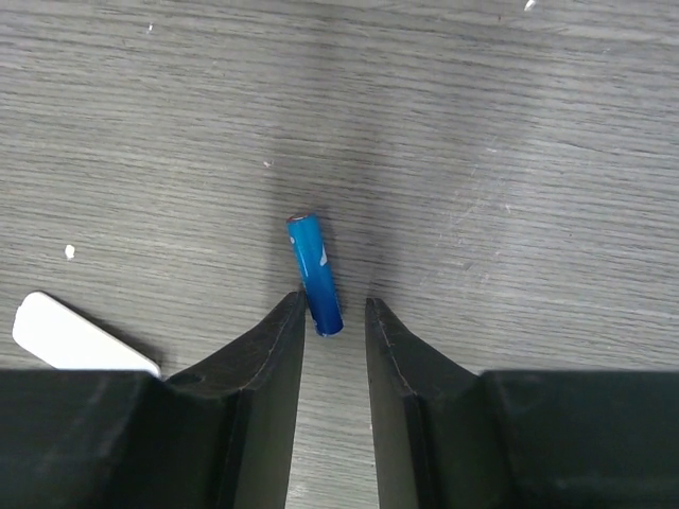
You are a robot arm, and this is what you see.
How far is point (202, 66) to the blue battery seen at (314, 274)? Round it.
Approx. 7 centimeters
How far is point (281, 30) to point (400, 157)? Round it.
Approx. 5 centimeters
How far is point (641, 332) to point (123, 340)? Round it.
Approx. 19 centimeters
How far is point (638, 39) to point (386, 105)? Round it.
Approx. 7 centimeters
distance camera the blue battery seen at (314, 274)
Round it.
Approx. 14 centimeters
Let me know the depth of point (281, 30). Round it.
Approx. 12 centimeters
